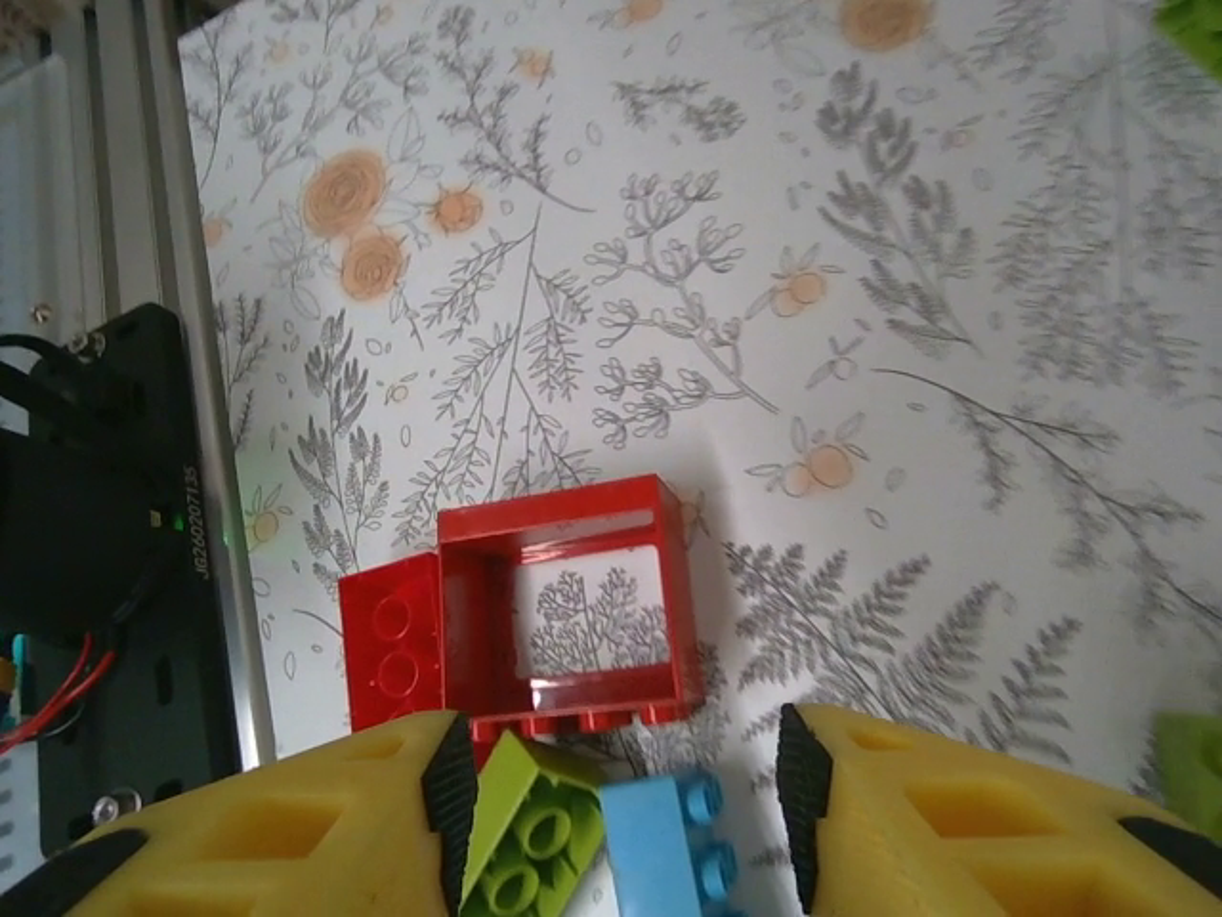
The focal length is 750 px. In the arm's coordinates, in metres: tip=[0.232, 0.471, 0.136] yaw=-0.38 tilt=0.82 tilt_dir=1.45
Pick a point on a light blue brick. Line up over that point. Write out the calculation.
Light blue brick: pixel (661, 849)
Where the gripper would land: (739, 730)
Error right in the picture: about -0.016 m
Error up in the picture: about -0.025 m
Picture right, in the arm's axes = (cos(yaw), sin(yaw)) = (cos(-0.38), sin(-0.38)) = (0.929, -0.371)
Picture up, in the arm's axes = (-sin(yaw), cos(yaw)) = (0.371, 0.929)
Move = error right * picture right + error up * picture up = -0.016 * (0.929, -0.371) + (-0.025) * (0.371, 0.929) = (-0.024, -0.017) m
Target = tip + move = (0.232, 0.471) + (-0.024, -0.017) = (0.208, 0.454) m
Length of the move = sqrt((-0.024)^2 + (-0.017)^2) = 0.029 m
Lined up to begin with (within 0.02 m)? 0.029 >= 0.02, so no
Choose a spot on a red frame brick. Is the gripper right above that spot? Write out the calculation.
Red frame brick: pixel (560, 522)
Where the gripper would land: (739, 730)
Error right in the picture: about -0.040 m
Error up in the picture: about 0.053 m
Picture right, in the arm's axes = (cos(yaw), sin(yaw)) = (cos(-0.38), sin(-0.38)) = (0.929, -0.371)
Picture up, in the arm's axes = (-sin(yaw), cos(yaw)) = (0.371, 0.929)
Move = error right * picture right + error up * picture up = -0.040 * (0.929, -0.371) + 0.053 * (0.371, 0.929) = (-0.017, 0.064) m
Target = tip + move = (0.232, 0.471) + (-0.017, 0.064) = (0.215, 0.535) m
Length of the move = sqrt((-0.017)^2 + 0.064^2) = 0.066 m
Lined up (within 0.02 m)? 0.066 >= 0.02, so no
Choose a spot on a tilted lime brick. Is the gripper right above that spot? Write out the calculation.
Tilted lime brick: pixel (535, 839)
Where the gripper would land: (739, 730)
Error right in the picture: about -0.051 m
Error up in the picture: about -0.024 m
Picture right, in the arm's axes = (cos(yaw), sin(yaw)) = (cos(-0.38), sin(-0.38)) = (0.929, -0.371)
Picture up, in the arm's axes = (-sin(yaw), cos(yaw)) = (0.371, 0.929)
Move = error right * picture right + error up * picture up = -0.051 * (0.929, -0.371) + (-0.024) * (0.371, 0.929) = (-0.056, -0.003) m
Target = tip + move = (0.232, 0.471) + (-0.056, -0.003) = (0.176, 0.468) m
Length of the move = sqrt((-0.056)^2 + (-0.003)^2) = 0.056 m
Lined up (within 0.02 m)? 0.056 >= 0.02, so no
